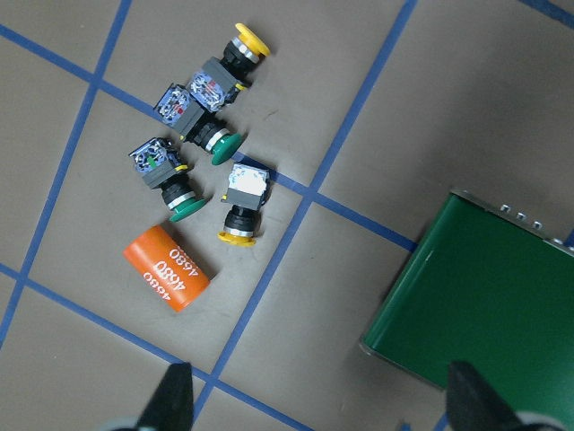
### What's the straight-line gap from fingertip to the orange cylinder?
Roughly 271 millimeters

